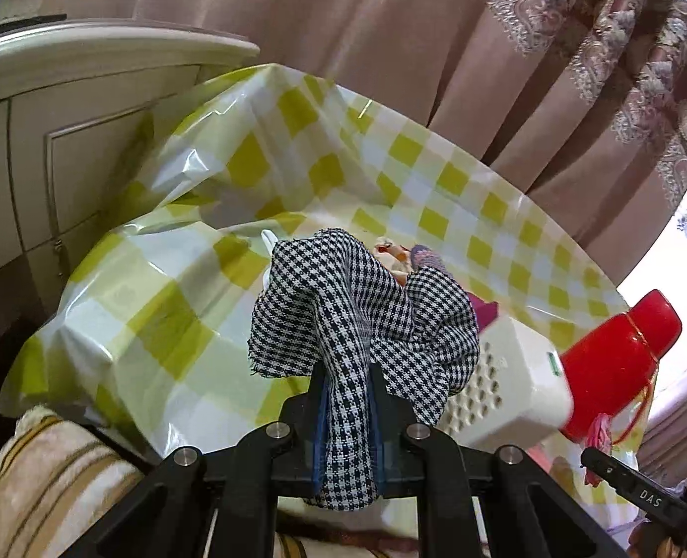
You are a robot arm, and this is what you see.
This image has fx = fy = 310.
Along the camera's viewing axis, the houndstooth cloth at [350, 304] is 10.7 centimetres out.
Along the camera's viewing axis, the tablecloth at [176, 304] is 19.9 centimetres out.
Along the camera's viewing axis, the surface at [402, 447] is 7.0 centimetres out.
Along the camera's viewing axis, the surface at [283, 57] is 51.3 centimetres out.
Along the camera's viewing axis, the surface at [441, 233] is 55.3 centimetres out.
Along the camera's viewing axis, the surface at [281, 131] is 32.2 centimetres out.
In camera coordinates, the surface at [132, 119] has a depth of 22.9 centimetres.
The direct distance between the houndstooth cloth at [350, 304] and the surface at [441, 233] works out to 49.1 centimetres.
